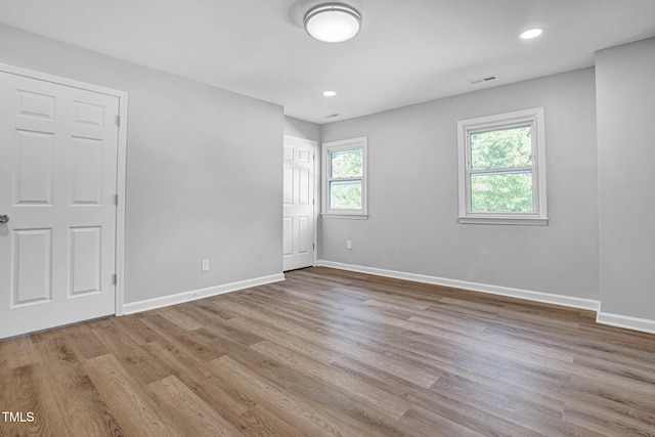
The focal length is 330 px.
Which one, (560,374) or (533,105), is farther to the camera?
(533,105)

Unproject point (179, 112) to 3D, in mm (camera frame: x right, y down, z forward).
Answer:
(-1641, -1181, 3627)

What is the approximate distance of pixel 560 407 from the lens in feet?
5.70

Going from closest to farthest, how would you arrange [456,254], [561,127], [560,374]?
[560,374] < [561,127] < [456,254]

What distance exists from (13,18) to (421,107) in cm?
432

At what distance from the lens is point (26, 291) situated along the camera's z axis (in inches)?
107

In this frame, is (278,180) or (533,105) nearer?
(533,105)

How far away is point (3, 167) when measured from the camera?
260 cm

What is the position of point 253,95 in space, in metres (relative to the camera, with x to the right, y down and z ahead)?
(-0.97, -1.61, 4.28)

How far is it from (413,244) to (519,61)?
2.53 meters

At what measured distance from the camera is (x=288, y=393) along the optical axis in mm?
1862

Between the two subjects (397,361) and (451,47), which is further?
(451,47)

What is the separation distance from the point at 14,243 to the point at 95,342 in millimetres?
1060

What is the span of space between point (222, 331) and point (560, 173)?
3851 millimetres

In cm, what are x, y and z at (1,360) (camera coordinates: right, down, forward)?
(-224, 98, 225)

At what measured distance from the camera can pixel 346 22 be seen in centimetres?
246

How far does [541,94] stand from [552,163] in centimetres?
79

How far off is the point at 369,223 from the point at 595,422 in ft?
12.6

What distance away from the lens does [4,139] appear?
2602 mm

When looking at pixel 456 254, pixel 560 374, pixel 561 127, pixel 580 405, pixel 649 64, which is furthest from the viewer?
pixel 456 254

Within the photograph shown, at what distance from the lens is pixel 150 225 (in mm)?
3422

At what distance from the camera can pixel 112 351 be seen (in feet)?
7.88

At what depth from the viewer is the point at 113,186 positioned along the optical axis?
10.4ft
